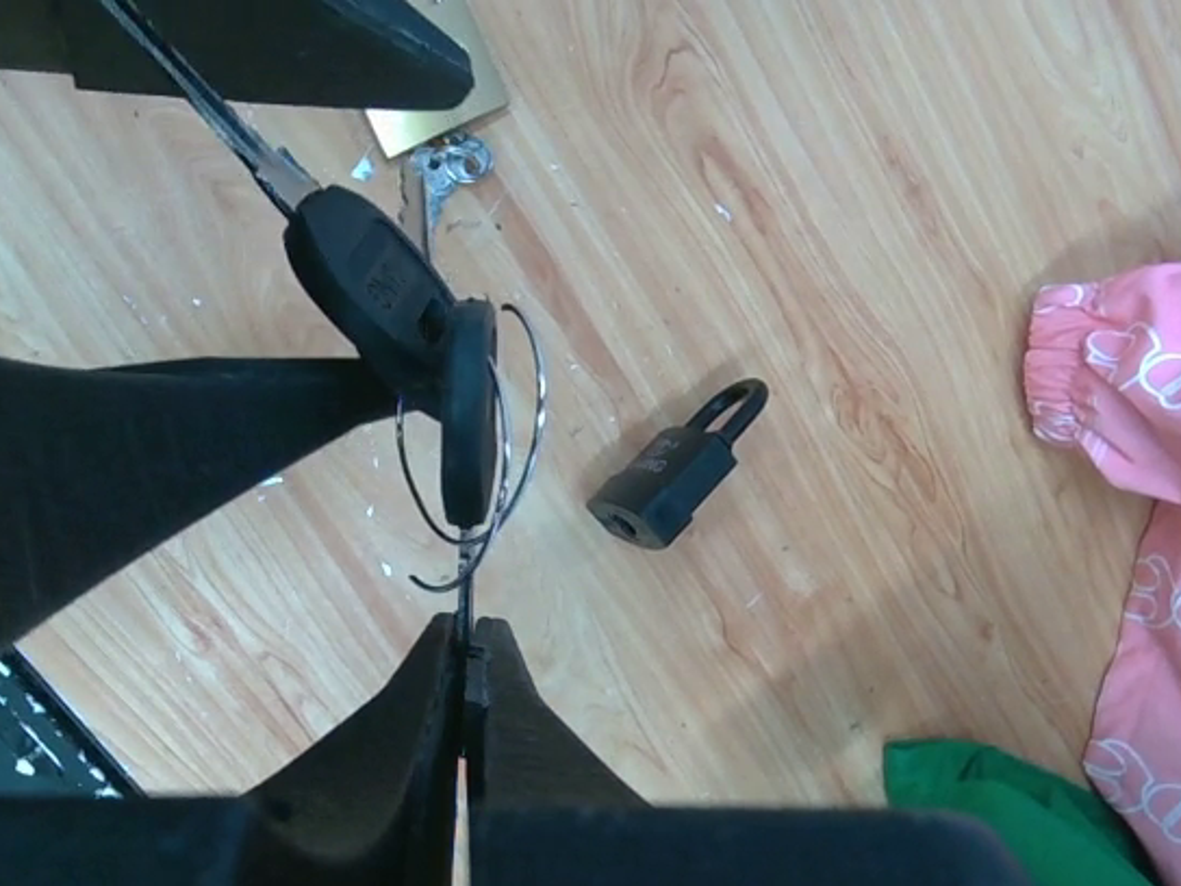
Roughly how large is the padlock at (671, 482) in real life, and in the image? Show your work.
Actual size ~ 8.7 cm
Endpoints: (613, 534), (768, 397)
Apparent size = sqrt((768 - 613)**2 + (534 - 397)**2) = 207 px
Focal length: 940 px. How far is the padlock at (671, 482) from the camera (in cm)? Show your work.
Distance from the camera = focal length * actual size / apparent size = 940 * 8.7 / 207 = 39.5 cm
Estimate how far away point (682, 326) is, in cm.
42.2
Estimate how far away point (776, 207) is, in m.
0.42
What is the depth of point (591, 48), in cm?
39.5
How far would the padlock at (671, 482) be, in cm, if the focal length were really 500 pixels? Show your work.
Distance from the camera = focal length * actual size / apparent size = 500 * 8.7 / 207 = 21.0 cm
